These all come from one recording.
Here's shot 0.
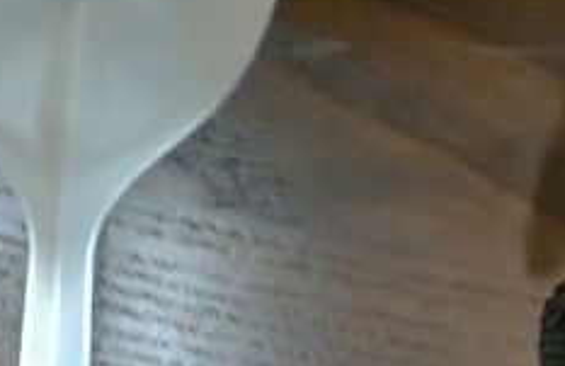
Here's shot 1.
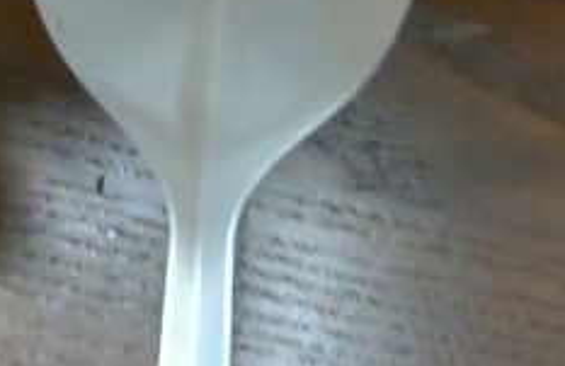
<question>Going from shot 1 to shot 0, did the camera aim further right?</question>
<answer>yes</answer>
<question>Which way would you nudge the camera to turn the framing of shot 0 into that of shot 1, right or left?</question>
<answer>left</answer>
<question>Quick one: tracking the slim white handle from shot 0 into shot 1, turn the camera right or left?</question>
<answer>right</answer>
